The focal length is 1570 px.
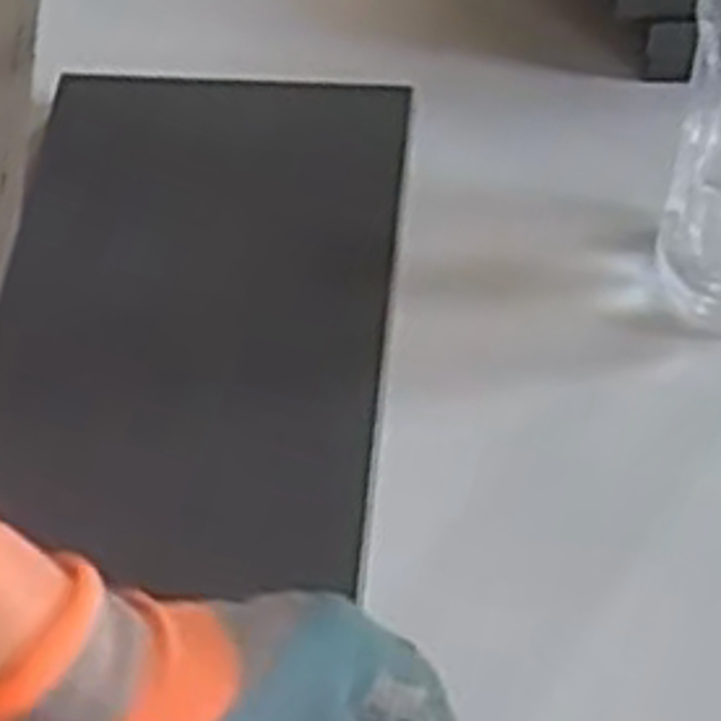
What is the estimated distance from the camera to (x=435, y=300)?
649mm

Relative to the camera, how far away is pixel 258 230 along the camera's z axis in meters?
0.630

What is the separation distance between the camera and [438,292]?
651 millimetres

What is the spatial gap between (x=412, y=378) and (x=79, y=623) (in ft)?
0.817

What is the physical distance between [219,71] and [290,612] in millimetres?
346

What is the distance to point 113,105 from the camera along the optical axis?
70.5 centimetres

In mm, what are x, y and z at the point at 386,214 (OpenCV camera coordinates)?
(10, -58, 630)

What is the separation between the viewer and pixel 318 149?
2.208ft

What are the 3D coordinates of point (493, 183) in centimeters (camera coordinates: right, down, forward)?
(5.9, -7.8, 69.4)

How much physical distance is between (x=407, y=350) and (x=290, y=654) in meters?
0.214

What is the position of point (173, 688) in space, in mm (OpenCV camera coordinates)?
(-49, 86, 414)

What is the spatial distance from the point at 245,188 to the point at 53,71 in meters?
0.119

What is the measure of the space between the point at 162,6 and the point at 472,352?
0.241m

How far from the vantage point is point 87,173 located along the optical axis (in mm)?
668

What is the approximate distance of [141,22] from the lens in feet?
2.380

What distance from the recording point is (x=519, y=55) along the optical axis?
0.729m

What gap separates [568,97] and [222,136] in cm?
16.1

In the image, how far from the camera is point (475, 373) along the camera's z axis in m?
0.628
